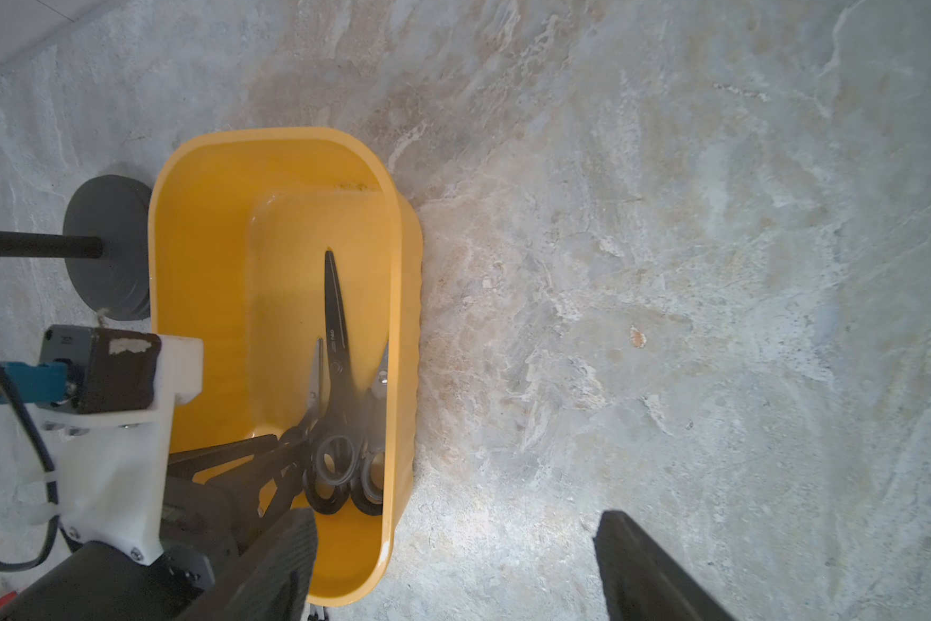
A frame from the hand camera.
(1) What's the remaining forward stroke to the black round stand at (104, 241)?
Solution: Roughly 23 centimeters.
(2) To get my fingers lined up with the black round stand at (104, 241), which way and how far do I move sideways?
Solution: My estimate is 29 centimeters to the left.
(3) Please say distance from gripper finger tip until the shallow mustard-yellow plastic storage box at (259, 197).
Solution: The fingertips are 26 centimeters from the shallow mustard-yellow plastic storage box at (259, 197).
